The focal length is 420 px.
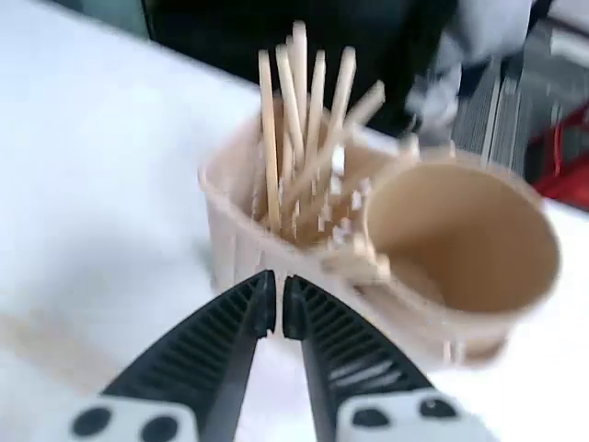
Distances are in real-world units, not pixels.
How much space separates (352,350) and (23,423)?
0.873 ft

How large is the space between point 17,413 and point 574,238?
0.46m

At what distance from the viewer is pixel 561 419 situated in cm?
30.8

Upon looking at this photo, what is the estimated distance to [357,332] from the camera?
0.336 feet

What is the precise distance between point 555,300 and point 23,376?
0.41 metres

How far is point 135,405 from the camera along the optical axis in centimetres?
7.6

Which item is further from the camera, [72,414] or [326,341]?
[326,341]

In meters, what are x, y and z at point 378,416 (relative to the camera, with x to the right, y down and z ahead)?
(0.016, 0.036, 0.076)

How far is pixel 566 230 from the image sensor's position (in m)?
0.39

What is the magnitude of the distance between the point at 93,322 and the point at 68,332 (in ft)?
0.06

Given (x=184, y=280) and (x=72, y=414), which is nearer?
(x=72, y=414)

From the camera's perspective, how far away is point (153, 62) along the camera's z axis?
41.3cm

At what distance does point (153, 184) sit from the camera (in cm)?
35.4

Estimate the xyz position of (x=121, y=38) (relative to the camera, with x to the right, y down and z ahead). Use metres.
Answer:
(-0.168, -0.177, 0.420)

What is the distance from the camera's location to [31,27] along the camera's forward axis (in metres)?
0.41

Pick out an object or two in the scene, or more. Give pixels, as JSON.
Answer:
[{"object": "basket", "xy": [235, 239]}]

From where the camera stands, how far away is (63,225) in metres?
0.33

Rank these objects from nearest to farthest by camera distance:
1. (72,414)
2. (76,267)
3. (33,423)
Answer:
(72,414) → (33,423) → (76,267)
